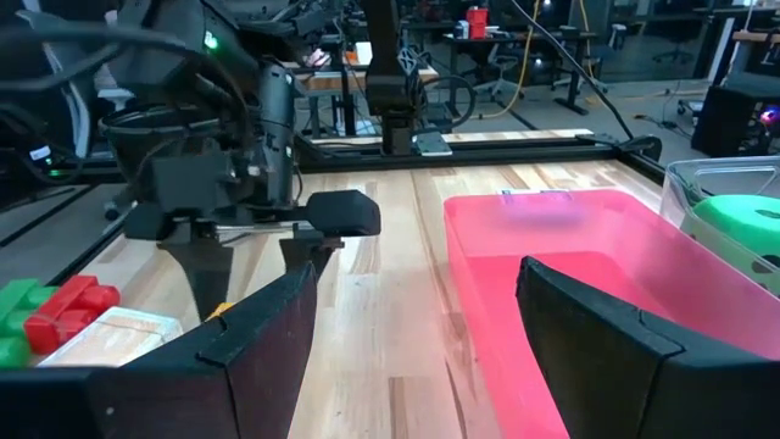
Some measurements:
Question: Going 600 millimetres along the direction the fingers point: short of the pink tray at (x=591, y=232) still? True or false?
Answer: False

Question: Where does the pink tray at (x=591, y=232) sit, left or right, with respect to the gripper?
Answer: Right

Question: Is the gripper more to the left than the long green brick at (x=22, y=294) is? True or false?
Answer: False

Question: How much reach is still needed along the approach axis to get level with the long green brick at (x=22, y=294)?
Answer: 18.9 centimetres

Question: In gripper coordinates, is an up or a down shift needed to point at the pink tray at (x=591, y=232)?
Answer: Down

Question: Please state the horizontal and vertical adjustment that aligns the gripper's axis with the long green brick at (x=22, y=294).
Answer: 31.8 centimetres left, 12.3 centimetres down

